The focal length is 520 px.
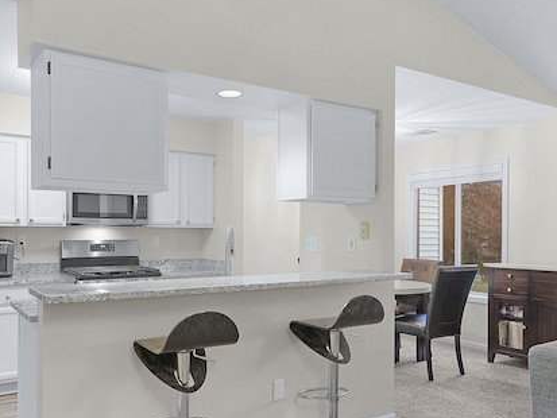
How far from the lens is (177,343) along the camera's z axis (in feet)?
6.71

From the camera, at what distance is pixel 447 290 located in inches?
174

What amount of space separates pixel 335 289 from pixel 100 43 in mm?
1907

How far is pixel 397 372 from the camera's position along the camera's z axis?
457cm

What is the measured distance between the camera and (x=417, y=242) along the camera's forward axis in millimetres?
6374

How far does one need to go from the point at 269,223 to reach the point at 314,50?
8.96 ft

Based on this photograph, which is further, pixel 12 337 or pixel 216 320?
pixel 12 337

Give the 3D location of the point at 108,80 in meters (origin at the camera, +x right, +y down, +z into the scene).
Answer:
(-0.83, -0.63, 2.50)

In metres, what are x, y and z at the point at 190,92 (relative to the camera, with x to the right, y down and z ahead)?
(-0.52, -0.68, 3.04)

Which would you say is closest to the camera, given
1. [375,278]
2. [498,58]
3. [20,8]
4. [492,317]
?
[20,8]

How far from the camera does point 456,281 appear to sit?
14.6 feet

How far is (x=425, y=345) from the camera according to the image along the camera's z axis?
15.0 ft

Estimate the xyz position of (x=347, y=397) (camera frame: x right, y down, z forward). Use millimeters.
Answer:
(420, 1159, 3190)

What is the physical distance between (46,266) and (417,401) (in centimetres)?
335

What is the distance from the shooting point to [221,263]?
5338 mm

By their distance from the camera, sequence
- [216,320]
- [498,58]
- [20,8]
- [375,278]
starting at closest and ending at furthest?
[216,320] < [20,8] < [375,278] < [498,58]

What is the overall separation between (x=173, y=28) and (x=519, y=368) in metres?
4.16

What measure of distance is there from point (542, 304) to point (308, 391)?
275 cm

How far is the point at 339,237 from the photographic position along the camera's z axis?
3.77 m

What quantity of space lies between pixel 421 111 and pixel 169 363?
344cm

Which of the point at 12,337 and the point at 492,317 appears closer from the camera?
the point at 12,337

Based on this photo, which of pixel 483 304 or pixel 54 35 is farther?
pixel 483 304

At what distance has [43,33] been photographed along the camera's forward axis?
2280 millimetres
